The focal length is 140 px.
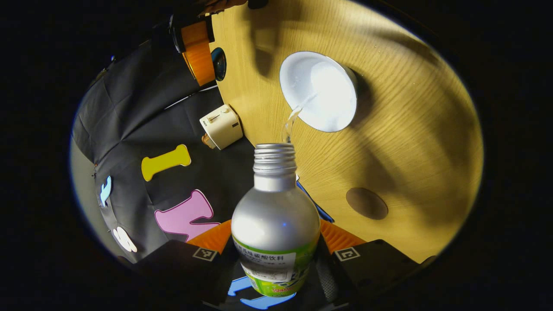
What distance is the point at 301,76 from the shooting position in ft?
0.37

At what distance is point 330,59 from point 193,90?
82.3cm

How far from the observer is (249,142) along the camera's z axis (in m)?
0.68

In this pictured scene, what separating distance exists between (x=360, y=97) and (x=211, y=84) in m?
0.82

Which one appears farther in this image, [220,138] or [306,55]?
[220,138]

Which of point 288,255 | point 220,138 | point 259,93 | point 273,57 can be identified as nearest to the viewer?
point 288,255

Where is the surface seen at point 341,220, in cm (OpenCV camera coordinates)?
(21.2, 22.9, 36.8)

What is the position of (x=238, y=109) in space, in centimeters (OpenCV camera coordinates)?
(-14.6, -21.5, 50.2)

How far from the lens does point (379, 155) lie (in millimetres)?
137

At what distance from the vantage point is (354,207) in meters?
0.26

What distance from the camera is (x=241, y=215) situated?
8.1 centimetres

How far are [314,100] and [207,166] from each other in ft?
1.86

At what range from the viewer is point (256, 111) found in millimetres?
374

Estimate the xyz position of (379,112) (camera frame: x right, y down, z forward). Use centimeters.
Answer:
(10.5, -5.2, 10.2)

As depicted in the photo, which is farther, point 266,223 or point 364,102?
point 364,102

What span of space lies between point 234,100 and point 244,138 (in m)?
0.25

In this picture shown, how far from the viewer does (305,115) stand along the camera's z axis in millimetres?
138

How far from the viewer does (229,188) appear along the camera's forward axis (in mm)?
524

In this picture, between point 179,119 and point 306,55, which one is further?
point 179,119

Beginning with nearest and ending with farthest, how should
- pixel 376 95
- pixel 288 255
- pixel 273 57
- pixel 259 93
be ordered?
pixel 288 255
pixel 376 95
pixel 273 57
pixel 259 93

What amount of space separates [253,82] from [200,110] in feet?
1.74

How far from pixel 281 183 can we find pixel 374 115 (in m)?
0.12

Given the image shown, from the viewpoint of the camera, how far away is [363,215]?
24.8cm
